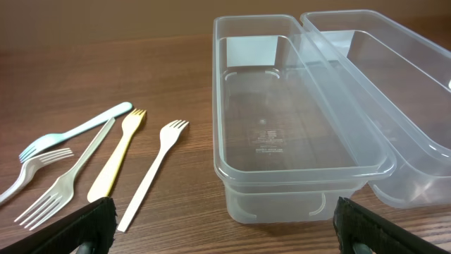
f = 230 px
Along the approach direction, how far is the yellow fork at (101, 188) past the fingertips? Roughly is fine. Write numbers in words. five inches
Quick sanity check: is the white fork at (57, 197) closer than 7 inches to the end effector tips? no
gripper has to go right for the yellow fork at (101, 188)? no
